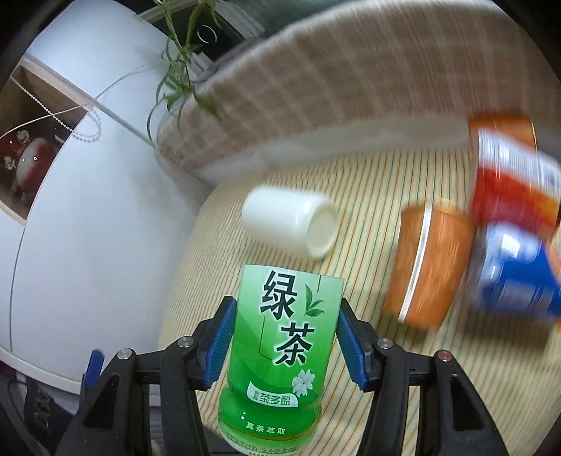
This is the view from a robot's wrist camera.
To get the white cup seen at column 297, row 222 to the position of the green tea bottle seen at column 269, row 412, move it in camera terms 2.0 cm left, 10.4 cm down and 11.9 cm back.
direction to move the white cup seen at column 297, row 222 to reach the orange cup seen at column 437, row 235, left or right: right
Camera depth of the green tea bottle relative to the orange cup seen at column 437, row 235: closer.
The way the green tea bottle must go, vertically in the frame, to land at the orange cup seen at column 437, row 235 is up.
